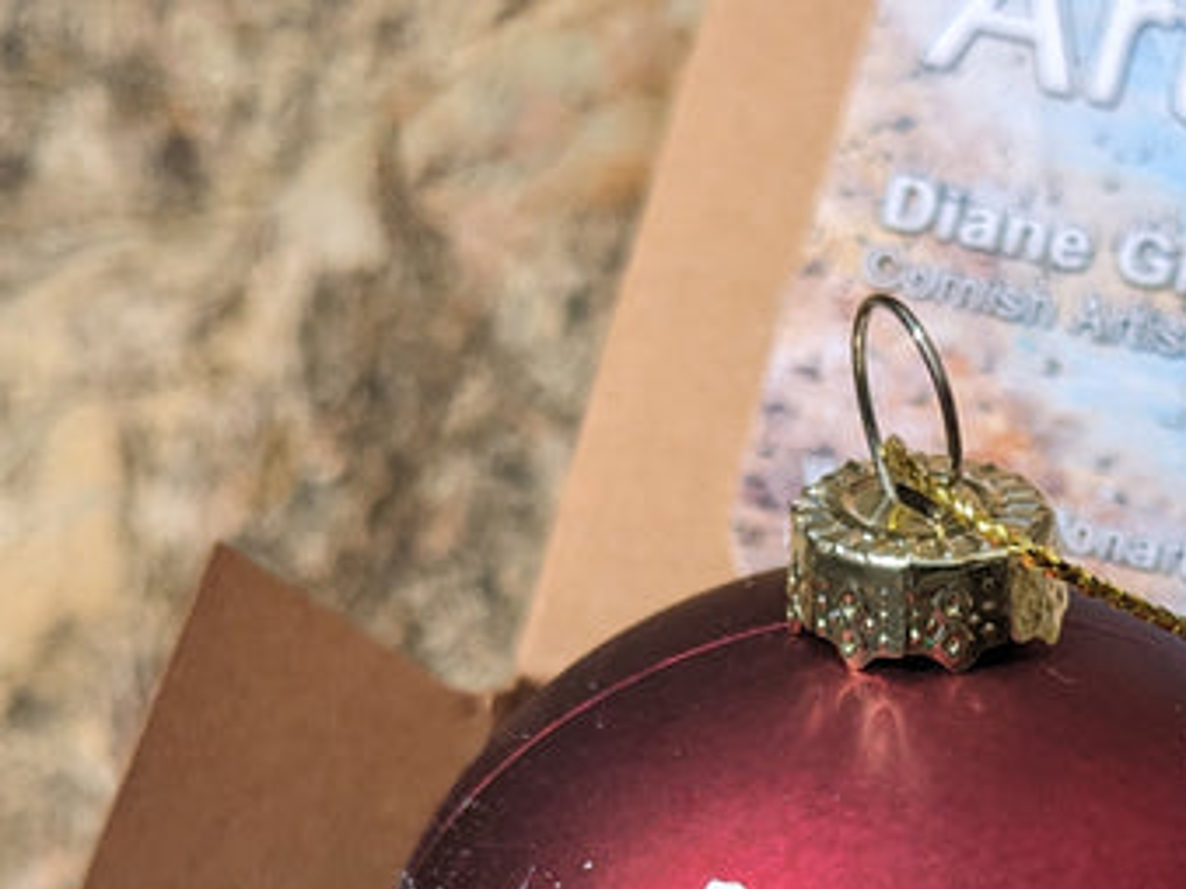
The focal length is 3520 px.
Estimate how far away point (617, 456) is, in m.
0.333
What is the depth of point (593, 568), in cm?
33.0
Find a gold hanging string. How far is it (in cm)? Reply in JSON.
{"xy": [1047, 558], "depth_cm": 24.8}
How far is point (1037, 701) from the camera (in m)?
0.251
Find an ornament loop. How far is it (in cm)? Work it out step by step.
Location: (869, 393)
Opposite edges: (876, 292), (914, 488)
Size in pixels = sqrt((914 - 876)**2 + (488 - 292)**2) = 200 px
Actual size ~ 1.4 cm
Distance from the camera = focal length * actual size / size in pixels = 3520 * 1.4 / 200 = 24.6 cm
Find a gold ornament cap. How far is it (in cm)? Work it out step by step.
Location: (914, 544)
Opposite edges: (855, 316), (960, 666)
Size in pixels = sqrt((960 - 855)**2 + (666 - 316)**2) = 365 px
Actual size ~ 2.6 cm
Distance from the camera = focal length * actual size / size in pixels = 3520 * 2.6 / 365 = 25.1 cm
